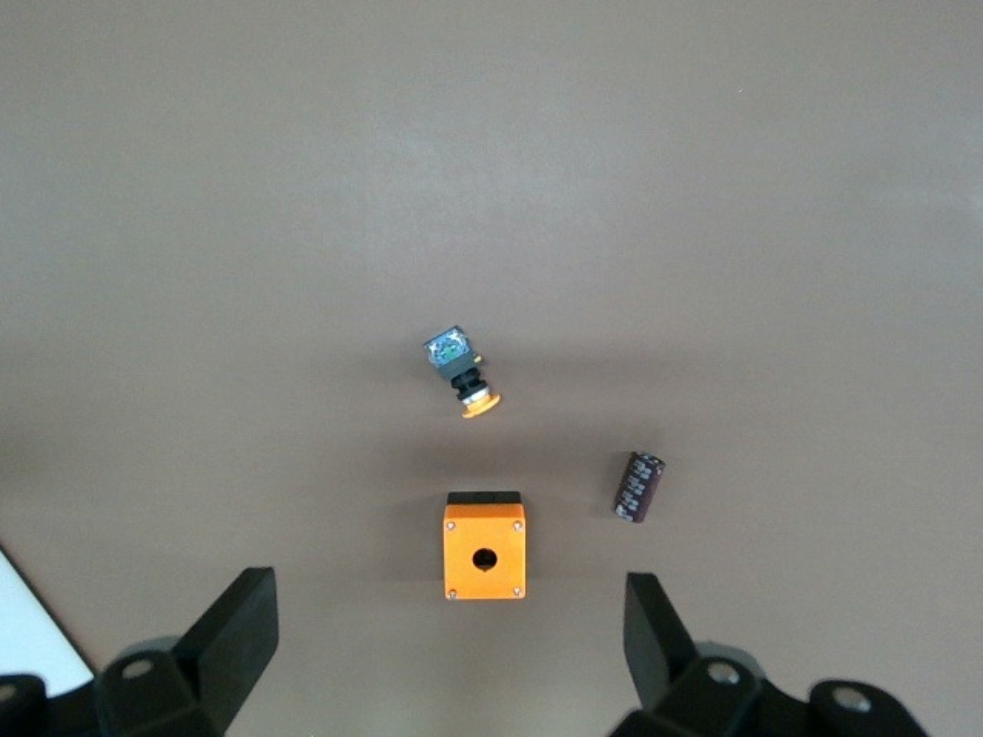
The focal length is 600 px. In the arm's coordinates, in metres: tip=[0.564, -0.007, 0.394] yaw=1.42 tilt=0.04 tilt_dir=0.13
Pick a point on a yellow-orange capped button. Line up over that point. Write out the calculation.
Yellow-orange capped button: at (464, 373)
Spot straight below the gripper: (474, 374)
Offset right in the image ≈ -0.009 m
Offset up in the image ≈ 0.001 m
Image right, in the arm's axes = (cos(yaw), sin(yaw)) = (cos(1.42), sin(1.42)) = (0.150, 0.989)
Image up, in the arm's axes = (-sin(yaw), cos(yaw)) = (-0.989, 0.150)
Move = offset right * image right + offset up * image up = -0.009 * (0.150, 0.989) + 0.001 * (-0.989, 0.150) = (-0.002, -0.009) m
New position = tip + move = (0.564, -0.007) + (-0.002, -0.009) = (0.562, -0.016) m
Length of the move = sqrt((-0.002)^2 + (-0.009)^2) = 0.009 m
Already lined up (within 0.02 m)? 0.009 < 0.02, so yes
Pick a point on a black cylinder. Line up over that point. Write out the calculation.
Black cylinder: at (639, 485)
Spot straight below the gripper: (474, 374)
Offset right in the image ≈ 0.152 m
Offset up in the image ≈ -0.108 m
Image right, in the arm's axes = (cos(yaw), sin(yaw)) = (cos(1.42), sin(1.42)) = (0.150, 0.989)
Image up, in the arm's axes = (-sin(yaw), cos(yaw)) = (-0.989, 0.150)
Move = offset right * image right + offset up * image up = 0.152 * (0.150, 0.989) + (-0.108) * (-0.989, 0.150) = (0.130, 0.134) m
New position = tip + move = (0.564, -0.007) + (0.130, 0.134) = (0.694, 0.127) m
Length of the move = sqrt(0.130^2 + 0.134^2) = 0.187 m
Already lined up (within 0.02 m)? 0.187 >= 0.02, so no
